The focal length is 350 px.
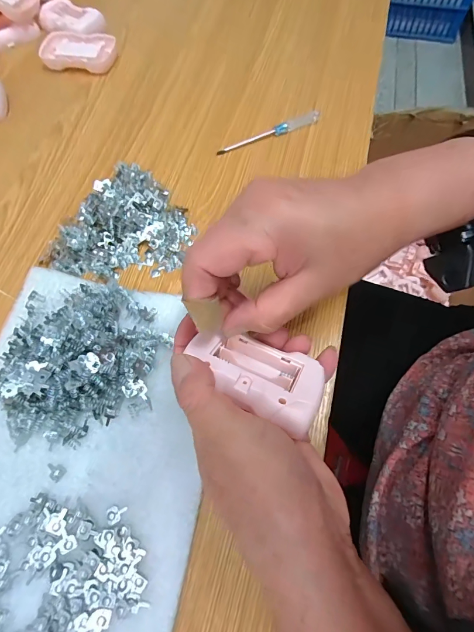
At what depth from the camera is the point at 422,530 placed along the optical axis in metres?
0.263

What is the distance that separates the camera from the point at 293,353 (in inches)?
8.69

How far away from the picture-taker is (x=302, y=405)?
189 millimetres

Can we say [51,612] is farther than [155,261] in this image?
No

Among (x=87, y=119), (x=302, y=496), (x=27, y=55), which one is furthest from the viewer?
(x=27, y=55)

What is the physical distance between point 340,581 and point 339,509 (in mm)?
32

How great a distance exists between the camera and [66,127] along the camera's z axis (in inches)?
15.39

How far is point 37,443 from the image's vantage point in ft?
0.814

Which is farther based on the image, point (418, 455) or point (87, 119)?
point (87, 119)

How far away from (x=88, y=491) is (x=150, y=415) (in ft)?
0.205

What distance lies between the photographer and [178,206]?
343 mm

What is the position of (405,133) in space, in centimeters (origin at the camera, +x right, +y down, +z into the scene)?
(43.6, -47.2, 89.6)

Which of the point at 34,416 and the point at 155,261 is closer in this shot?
the point at 34,416

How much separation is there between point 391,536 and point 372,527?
0.054 ft

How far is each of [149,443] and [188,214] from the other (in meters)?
0.212

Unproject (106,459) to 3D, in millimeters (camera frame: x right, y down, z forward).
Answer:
(-92, 101, 244)

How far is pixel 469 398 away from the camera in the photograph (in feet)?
0.866

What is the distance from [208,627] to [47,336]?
222 mm

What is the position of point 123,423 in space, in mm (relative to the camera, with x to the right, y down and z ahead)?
(-83, 78, 251)

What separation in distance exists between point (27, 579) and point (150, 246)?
254 millimetres

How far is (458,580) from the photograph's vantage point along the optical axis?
0.718 ft

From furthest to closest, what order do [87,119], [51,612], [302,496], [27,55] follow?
[27,55], [87,119], [51,612], [302,496]

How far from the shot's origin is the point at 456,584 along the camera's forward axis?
0.219m
